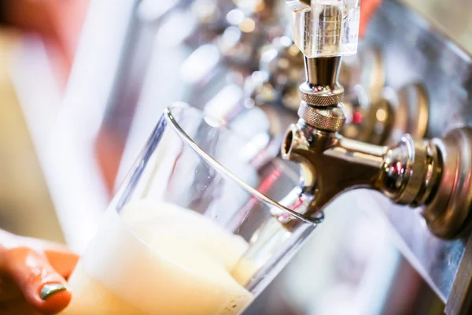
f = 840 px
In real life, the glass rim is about 86 mm long.
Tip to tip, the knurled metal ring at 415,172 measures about 31 mm.
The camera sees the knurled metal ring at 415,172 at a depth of 399 mm.
